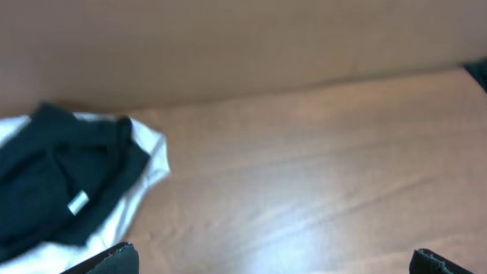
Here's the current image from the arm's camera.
- Need the left-right offset of the black garment at (69, 156) wrt the fingertips. Use millimetres. Format: JSON Use signs: + is right.
- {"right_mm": -282}
- Vertically, in the tool's frame, how far is it from the tool tip's line to the cloth at (52, 257), in millimetres? Format: JSON Count down as positive.
- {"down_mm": 209}
- how far till the fingertips are even with the cloth at (52, 257)
Use millimetres. Format: JSON
- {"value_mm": 203}
- What's the forward offset of the black garment at (69, 156) from the fingertips along the tool axis, in millimetres? Format: JSON
- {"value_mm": 275}
- L/R offset to the cloth at (52, 257) from the tips, in millimetres? Format: JSON Positive means right.
- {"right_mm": -294}
